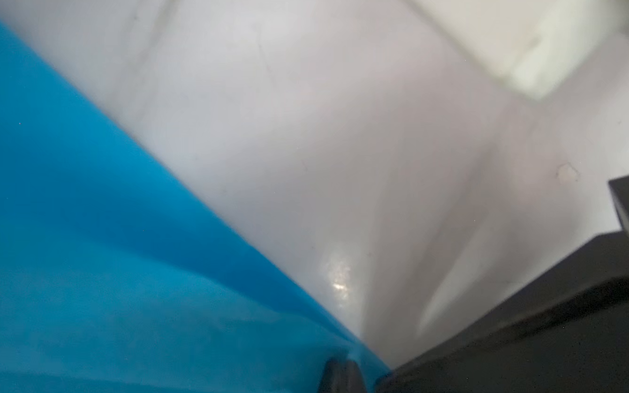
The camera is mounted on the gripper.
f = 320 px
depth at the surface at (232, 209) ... 3.3 in
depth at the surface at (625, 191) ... 2.9 in
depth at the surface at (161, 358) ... 3.3 in
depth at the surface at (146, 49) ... 2.9 in
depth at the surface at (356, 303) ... 3.8 in
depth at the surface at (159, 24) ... 2.9 in
